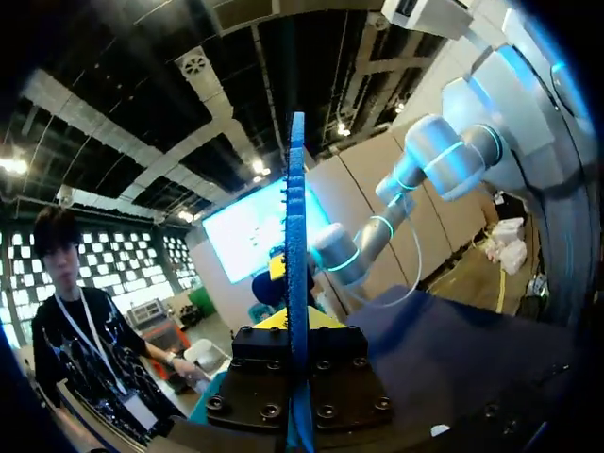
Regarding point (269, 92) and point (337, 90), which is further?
point (337, 90)

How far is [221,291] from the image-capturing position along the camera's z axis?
2.436 metres

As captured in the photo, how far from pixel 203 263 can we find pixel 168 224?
6280 mm

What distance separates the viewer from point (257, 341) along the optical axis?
0.075 meters

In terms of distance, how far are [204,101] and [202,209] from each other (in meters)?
4.763

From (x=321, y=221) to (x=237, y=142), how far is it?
4.760 metres

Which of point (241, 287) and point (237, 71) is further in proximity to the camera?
point (237, 71)

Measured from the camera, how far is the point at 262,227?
1.769 meters

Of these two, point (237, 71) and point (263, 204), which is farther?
point (237, 71)

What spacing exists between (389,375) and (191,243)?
8.517 metres

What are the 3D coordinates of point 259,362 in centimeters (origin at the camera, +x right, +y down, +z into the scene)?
(-1.7, 5.4, 6.8)

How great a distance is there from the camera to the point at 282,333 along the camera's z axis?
0.082m

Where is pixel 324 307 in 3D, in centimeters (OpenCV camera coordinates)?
(22.8, 72.8, 181.0)

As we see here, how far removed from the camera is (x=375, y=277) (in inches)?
83.72

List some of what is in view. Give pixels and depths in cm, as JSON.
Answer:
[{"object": "insole", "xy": [297, 265], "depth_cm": 7.9}]

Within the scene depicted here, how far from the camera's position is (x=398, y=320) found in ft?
2.207

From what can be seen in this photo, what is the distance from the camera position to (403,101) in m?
5.570

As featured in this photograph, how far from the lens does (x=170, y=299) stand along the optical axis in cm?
581.7
